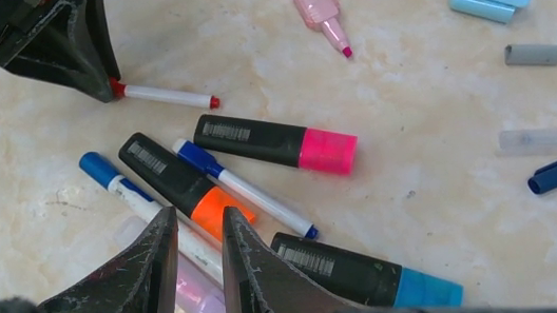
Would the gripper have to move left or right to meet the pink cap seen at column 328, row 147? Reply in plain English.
Right, judging by the image.

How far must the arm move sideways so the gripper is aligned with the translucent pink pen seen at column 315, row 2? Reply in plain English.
My estimate is 7.9 centimetres to the right.

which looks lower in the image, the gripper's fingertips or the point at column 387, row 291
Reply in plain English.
In the image, the point at column 387, row 291 appears lower than the gripper's fingertips.

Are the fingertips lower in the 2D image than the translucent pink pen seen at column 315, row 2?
Yes.

